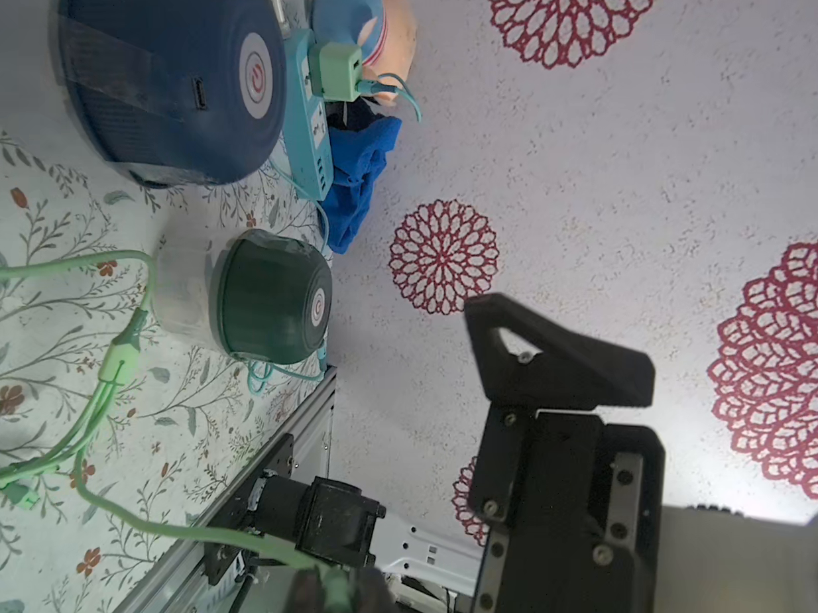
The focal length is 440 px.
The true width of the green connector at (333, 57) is 5 cm.
